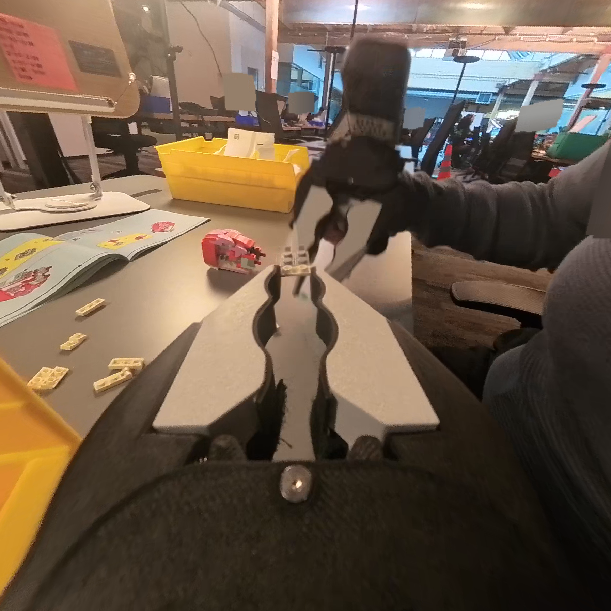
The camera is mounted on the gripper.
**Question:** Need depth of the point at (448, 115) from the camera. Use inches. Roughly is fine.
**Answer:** I'd say 72 inches.

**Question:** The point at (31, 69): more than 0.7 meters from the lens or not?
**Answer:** no

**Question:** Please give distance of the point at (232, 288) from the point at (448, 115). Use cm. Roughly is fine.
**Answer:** I get 223 centimeters.

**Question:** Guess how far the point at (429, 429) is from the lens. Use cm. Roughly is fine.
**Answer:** I'd say 7 centimeters.

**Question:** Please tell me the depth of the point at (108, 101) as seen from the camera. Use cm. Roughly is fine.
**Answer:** 44 centimeters, roughly.

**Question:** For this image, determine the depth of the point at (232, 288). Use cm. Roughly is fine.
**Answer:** Close to 31 centimeters.

